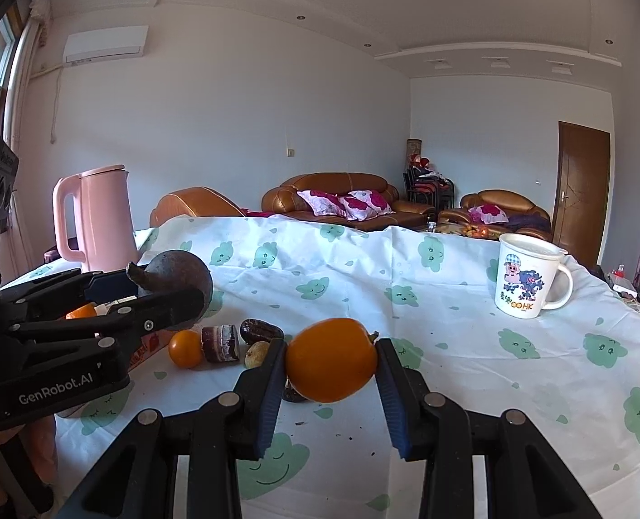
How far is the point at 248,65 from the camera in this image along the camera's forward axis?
2364 millimetres

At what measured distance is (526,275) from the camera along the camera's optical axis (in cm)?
27.7

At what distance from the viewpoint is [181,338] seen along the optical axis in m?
0.22

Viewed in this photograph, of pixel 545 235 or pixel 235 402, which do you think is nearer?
pixel 235 402

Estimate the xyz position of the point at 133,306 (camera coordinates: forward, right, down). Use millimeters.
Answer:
(105, -86, 20)

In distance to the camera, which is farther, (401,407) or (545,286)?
(545,286)

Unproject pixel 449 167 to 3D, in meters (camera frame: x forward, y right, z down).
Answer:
(4.012, 2.085, -1.532)

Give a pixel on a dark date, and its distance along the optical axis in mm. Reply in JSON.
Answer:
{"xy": [261, 330], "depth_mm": 242}

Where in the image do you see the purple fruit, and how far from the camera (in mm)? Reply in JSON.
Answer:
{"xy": [180, 279], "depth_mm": 139}

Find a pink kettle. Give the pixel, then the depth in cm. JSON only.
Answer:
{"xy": [101, 216], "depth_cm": 41.4}

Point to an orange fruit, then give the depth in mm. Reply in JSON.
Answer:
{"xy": [331, 360], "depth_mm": 101}

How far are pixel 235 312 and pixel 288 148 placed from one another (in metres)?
2.98

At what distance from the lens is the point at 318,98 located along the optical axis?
10.011 feet

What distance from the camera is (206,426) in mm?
62

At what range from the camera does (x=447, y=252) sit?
422mm

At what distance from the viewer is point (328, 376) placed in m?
0.10

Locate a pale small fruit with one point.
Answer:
(257, 354)

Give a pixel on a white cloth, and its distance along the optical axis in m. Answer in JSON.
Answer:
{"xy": [529, 370], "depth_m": 0.200}

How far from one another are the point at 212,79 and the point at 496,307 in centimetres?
293.8

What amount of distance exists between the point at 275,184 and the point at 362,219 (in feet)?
3.38

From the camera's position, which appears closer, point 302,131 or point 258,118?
point 258,118

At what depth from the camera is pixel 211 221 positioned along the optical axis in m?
0.57

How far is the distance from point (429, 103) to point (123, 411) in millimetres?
5175
